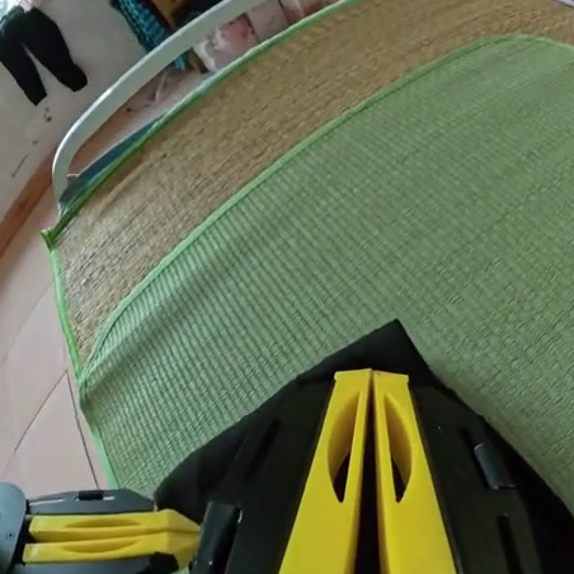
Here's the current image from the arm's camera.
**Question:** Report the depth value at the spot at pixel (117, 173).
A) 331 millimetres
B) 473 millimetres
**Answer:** B) 473 millimetres

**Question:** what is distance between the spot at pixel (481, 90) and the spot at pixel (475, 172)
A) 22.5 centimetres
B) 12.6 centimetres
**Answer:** B) 12.6 centimetres

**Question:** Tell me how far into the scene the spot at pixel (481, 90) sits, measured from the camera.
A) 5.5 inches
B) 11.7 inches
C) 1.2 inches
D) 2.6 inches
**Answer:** B) 11.7 inches

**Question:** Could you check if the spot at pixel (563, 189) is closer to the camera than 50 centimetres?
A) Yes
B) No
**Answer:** A) Yes

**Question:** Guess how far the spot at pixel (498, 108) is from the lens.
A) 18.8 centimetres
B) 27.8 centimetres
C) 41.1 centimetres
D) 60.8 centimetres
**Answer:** B) 27.8 centimetres

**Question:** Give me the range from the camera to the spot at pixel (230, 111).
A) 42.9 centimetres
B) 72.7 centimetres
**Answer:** A) 42.9 centimetres

